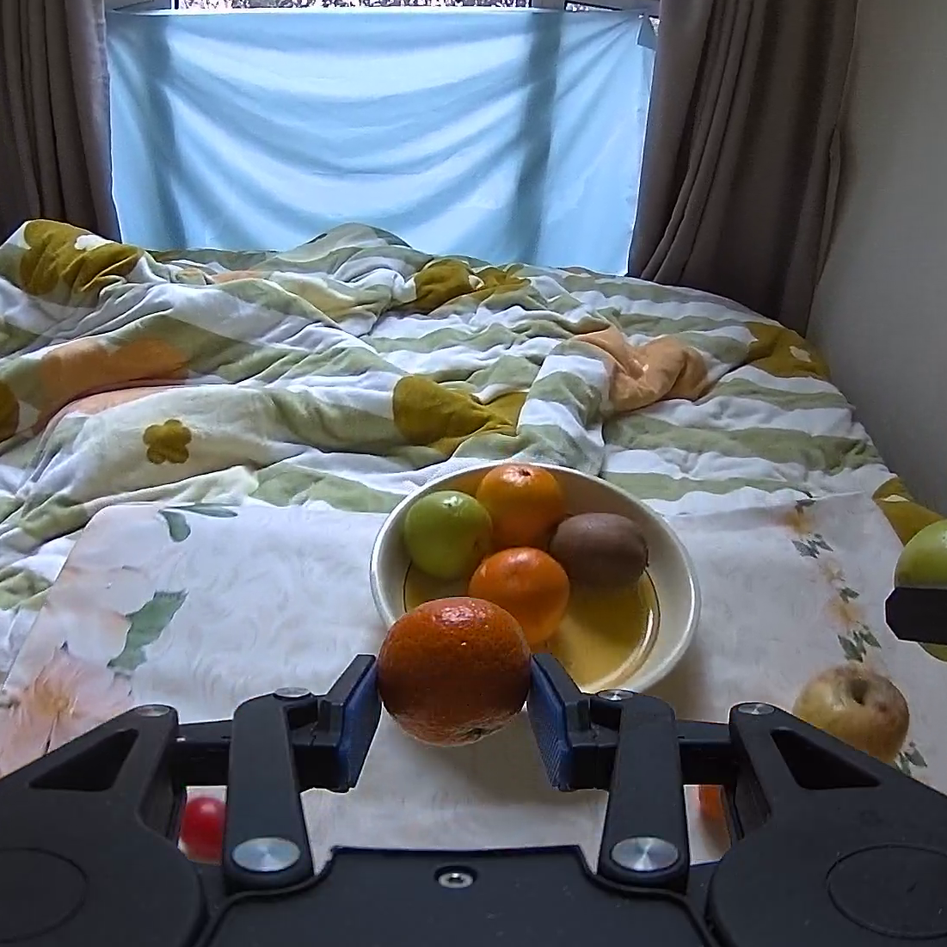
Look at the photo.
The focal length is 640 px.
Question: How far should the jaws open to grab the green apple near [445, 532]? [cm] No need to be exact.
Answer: about 5 centimeters

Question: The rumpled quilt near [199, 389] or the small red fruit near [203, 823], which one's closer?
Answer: the small red fruit

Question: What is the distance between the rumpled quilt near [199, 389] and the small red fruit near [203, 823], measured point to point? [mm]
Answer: about 654 millimeters

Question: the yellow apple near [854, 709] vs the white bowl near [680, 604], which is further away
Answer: the white bowl

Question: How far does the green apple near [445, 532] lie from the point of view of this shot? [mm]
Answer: about 370 millimeters

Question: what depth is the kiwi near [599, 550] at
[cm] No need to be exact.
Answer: about 37 centimeters

